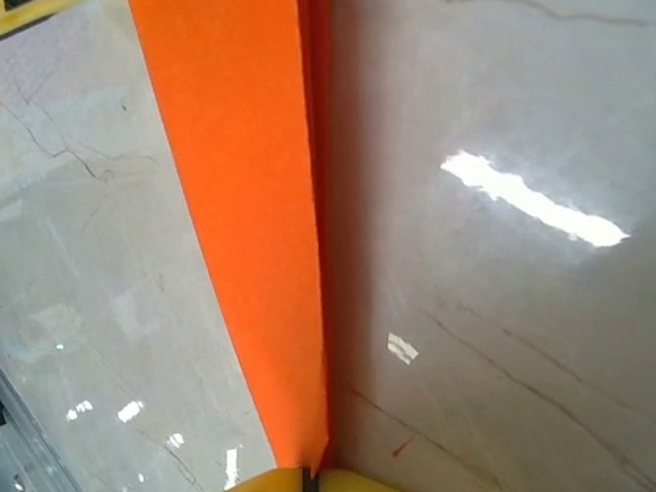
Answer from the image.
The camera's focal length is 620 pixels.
the spot at pixel (114, 160) distance from lens = 11.3 centimetres.
the spot at pixel (529, 454) depth value = 6.4 centimetres.
direct distance the spot at pixel (114, 160)–the spot at pixel (48, 63) = 2.7 centimetres.
range to the spot at pixel (111, 439) = 17.6 centimetres.
closer one (the spot at pixel (368, 248), the spot at pixel (614, 52)) = The spot at pixel (614, 52).
the spot at pixel (48, 63) distance to camera = 12.1 centimetres.
the spot at pixel (237, 357) depth (from camera) = 10.0 centimetres.
